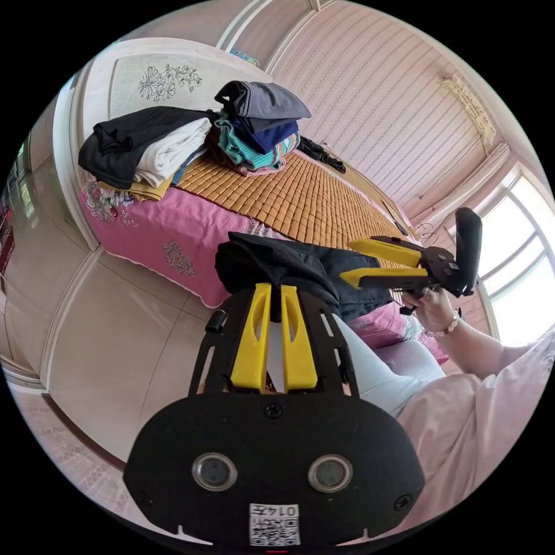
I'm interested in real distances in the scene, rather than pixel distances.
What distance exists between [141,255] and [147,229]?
0.186 meters

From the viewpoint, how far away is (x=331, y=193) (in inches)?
29.82

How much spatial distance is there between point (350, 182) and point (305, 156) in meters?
0.420

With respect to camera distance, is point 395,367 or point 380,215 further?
point 380,215

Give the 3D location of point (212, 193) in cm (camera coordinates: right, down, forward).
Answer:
(-18.9, -24.8, 39.5)

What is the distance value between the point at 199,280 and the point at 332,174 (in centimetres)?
113.1

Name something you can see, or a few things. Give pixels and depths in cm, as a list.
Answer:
- bed (174, 230): 34.2 cm

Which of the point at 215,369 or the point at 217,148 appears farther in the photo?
the point at 217,148

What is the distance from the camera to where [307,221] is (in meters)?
0.511

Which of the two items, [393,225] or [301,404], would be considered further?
[393,225]

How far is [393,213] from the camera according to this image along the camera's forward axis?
1351 millimetres

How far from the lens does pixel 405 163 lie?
1437 millimetres

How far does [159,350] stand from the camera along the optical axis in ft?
1.906

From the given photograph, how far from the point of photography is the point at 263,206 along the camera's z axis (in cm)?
44.4

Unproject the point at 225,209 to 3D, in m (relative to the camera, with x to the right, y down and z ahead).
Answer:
(-0.144, -0.194, 0.395)

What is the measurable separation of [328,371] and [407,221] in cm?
234.7

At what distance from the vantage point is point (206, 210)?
1.205 feet

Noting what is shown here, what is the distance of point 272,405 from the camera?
48mm
